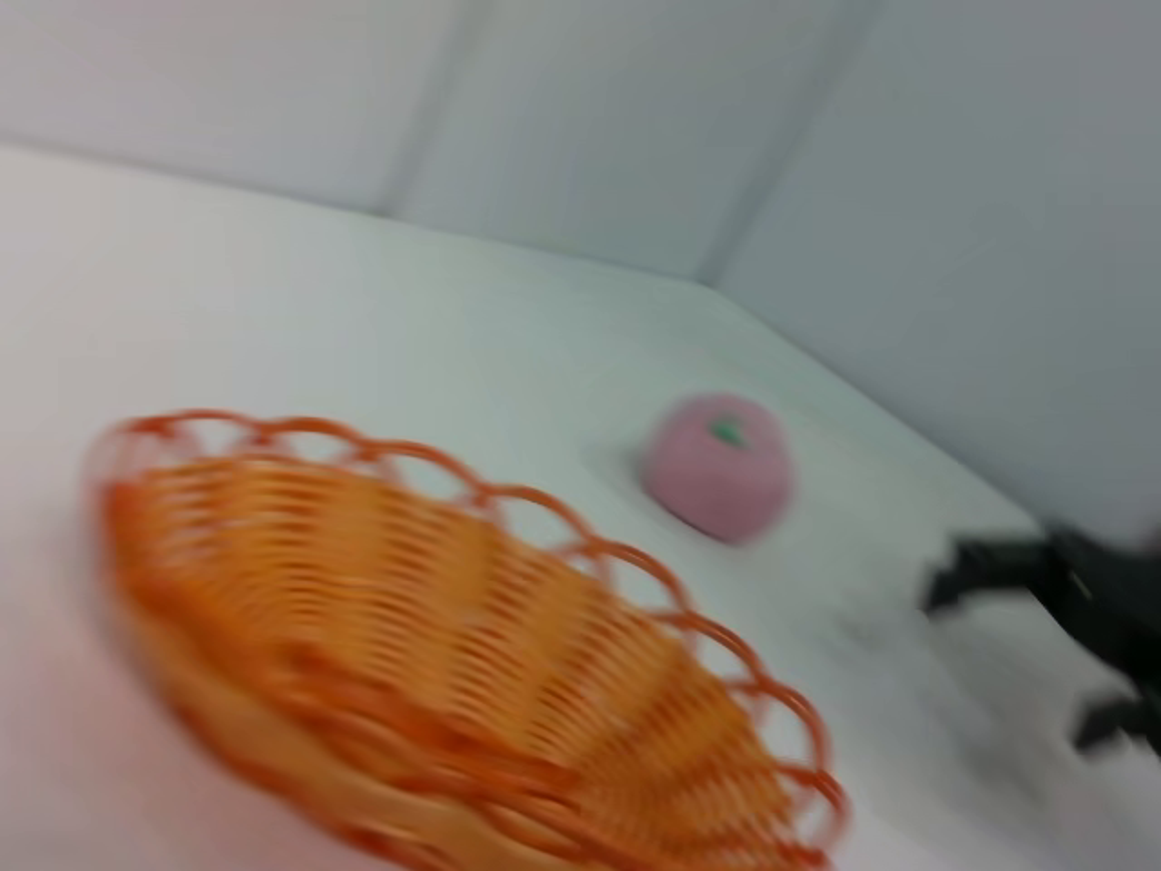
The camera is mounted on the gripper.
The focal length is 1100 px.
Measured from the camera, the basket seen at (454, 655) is 27.6 centimetres away.
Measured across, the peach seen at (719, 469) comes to 6.4 centimetres.
